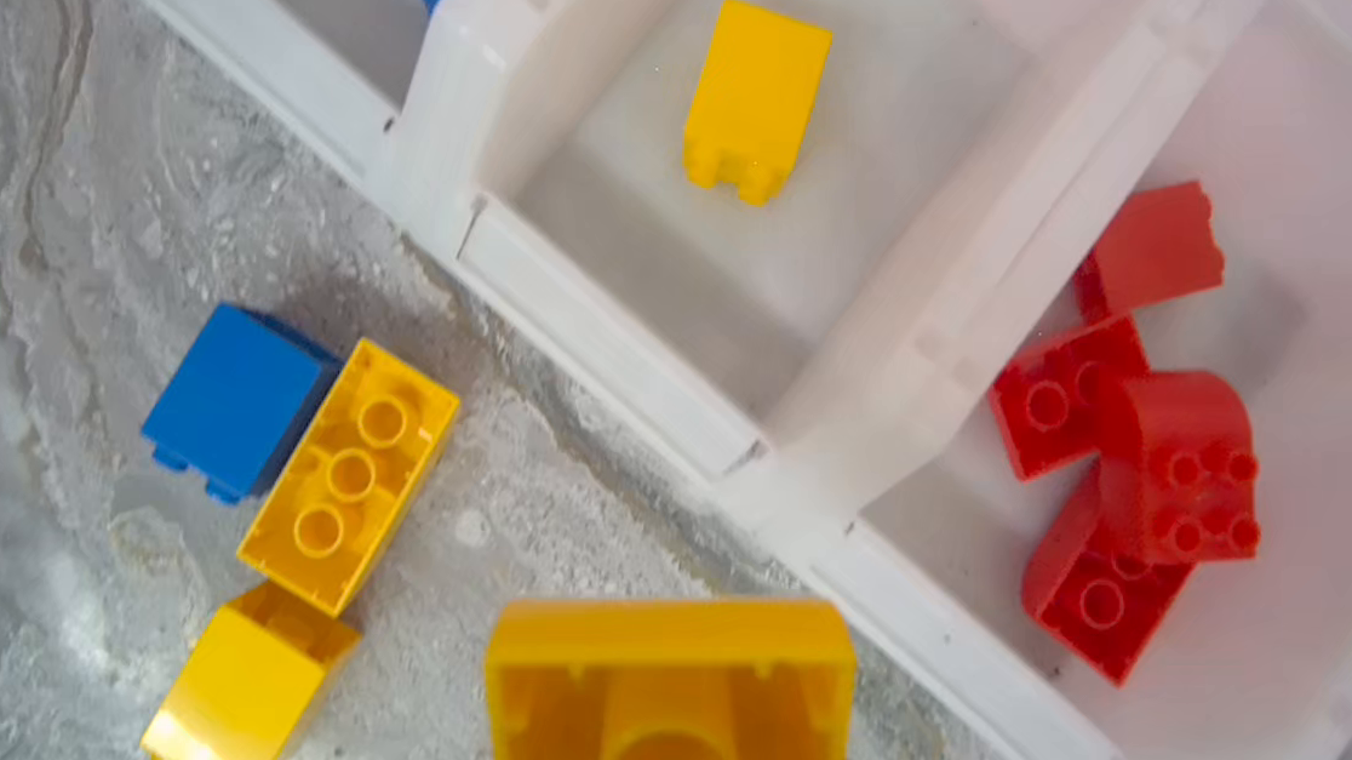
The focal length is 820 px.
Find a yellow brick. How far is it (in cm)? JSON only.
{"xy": [270, 650], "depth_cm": 21.1}
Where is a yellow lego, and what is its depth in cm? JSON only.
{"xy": [666, 710], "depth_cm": 7.2}
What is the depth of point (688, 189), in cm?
25.4
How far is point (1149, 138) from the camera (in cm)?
18.4
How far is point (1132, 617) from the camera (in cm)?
23.6
